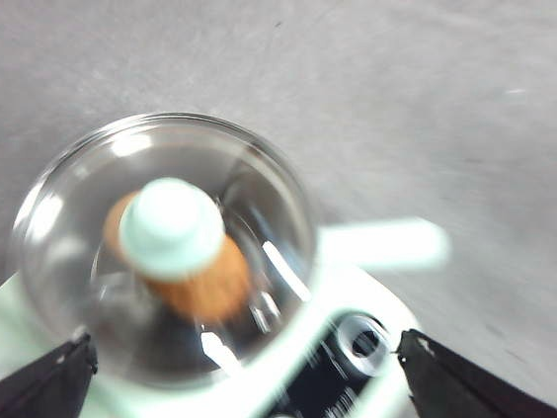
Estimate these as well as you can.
Are my fingertips within 40 millimetres of the knob at column 173, row 227? Answer yes or no. -> No
